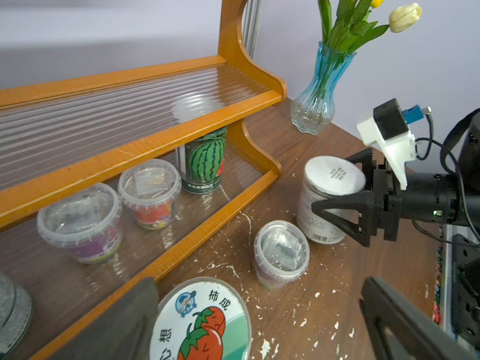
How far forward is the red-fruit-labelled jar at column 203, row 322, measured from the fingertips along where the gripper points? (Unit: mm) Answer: About 41 mm, forward only.
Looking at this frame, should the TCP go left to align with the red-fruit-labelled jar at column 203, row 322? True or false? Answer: true
